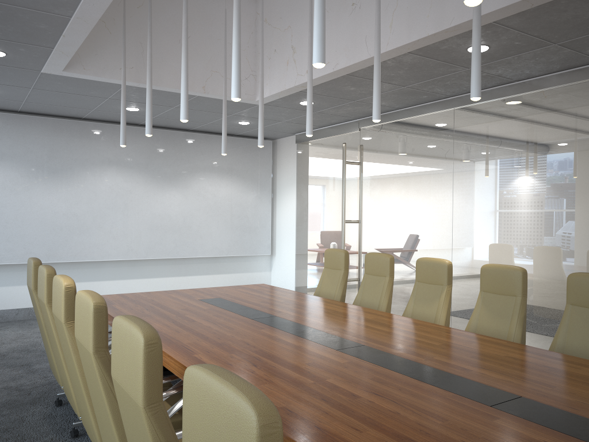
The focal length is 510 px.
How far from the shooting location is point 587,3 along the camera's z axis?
398 cm

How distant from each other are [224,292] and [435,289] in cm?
246

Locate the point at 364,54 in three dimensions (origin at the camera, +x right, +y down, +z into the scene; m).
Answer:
(0.75, -1.77, 5.44)

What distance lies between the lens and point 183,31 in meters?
4.42

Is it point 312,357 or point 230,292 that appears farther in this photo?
point 230,292

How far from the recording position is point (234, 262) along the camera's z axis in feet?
35.6

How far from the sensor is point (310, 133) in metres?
5.15

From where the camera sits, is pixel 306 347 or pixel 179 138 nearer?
pixel 306 347

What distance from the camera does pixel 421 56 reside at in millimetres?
5343

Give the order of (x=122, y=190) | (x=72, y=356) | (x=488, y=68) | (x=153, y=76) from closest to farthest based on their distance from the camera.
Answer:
(x=72, y=356), (x=488, y=68), (x=153, y=76), (x=122, y=190)

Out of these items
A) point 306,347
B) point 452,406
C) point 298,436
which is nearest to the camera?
point 298,436

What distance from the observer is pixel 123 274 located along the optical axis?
378 inches

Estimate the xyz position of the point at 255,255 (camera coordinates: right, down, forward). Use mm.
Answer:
(-829, 731, 10889)

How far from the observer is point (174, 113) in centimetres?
851

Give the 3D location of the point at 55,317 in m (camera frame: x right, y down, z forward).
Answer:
(-1.58, 0.64, 3.37)

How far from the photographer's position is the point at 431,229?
24.5 ft

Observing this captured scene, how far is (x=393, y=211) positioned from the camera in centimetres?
812

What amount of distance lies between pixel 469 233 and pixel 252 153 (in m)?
5.33

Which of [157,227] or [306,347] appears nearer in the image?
[306,347]

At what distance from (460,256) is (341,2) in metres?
3.67

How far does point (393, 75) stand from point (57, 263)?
6557mm

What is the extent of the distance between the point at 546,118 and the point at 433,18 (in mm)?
2267

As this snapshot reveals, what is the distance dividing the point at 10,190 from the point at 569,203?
8.20 m
